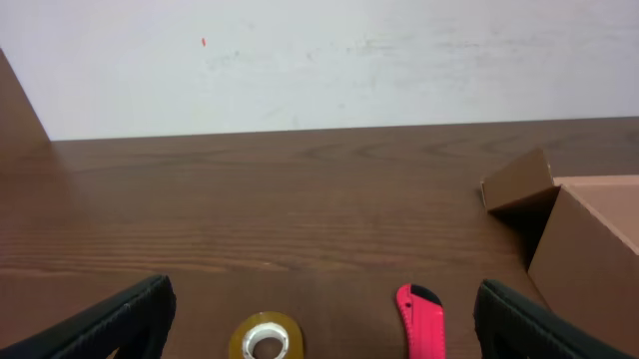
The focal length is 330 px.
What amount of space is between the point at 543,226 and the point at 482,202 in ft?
0.222

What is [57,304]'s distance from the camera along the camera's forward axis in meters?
0.299

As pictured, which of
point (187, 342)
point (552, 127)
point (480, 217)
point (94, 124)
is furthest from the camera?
point (94, 124)

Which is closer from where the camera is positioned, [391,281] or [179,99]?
[391,281]

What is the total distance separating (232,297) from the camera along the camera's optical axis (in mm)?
297

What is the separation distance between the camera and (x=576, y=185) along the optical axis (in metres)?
0.257

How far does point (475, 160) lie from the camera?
1.585 feet

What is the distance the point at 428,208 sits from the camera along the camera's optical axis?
392 millimetres

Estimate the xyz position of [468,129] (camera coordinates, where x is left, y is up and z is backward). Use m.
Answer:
(-0.260, 0.091, -0.575)

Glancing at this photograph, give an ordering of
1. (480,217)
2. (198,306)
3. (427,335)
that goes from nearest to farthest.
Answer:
1. (427,335)
2. (198,306)
3. (480,217)

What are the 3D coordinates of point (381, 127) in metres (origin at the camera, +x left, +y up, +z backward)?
(-0.109, 0.098, -0.597)

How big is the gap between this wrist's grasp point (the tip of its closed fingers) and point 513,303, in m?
0.050

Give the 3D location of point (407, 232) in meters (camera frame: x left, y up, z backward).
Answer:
(-0.094, -0.058, -0.358)

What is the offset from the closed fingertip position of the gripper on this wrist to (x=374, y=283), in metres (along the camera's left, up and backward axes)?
(-0.050, -0.063, -0.207)

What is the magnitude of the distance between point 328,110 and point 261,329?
412mm

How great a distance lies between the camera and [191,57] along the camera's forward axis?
532mm

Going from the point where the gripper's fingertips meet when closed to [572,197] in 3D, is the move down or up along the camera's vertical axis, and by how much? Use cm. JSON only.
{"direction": "up", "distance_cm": 2.1}

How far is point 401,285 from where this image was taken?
0.298m

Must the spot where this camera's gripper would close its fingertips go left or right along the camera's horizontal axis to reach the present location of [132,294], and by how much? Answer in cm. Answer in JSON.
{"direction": "left", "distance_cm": 4.6}

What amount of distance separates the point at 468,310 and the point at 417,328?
0.060 m

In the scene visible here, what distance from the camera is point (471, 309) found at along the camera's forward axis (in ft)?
0.898

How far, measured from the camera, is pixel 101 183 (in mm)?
482

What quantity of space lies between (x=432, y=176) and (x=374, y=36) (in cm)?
24.0

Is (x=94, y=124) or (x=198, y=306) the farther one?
(x=94, y=124)

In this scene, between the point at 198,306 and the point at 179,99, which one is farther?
the point at 179,99

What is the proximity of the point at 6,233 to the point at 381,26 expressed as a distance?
1.896ft

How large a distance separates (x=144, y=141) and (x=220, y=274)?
406 millimetres
